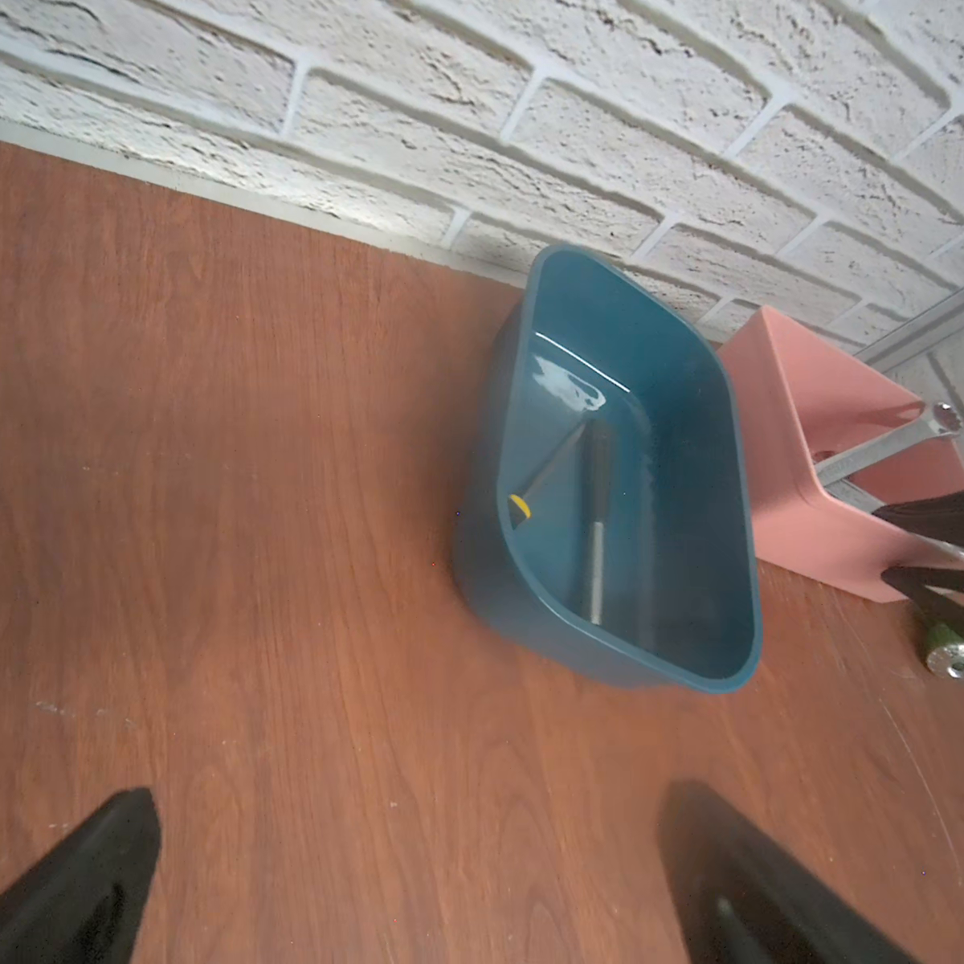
The gap from the gripper tips to the blue tub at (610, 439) is around 32 centimeters.
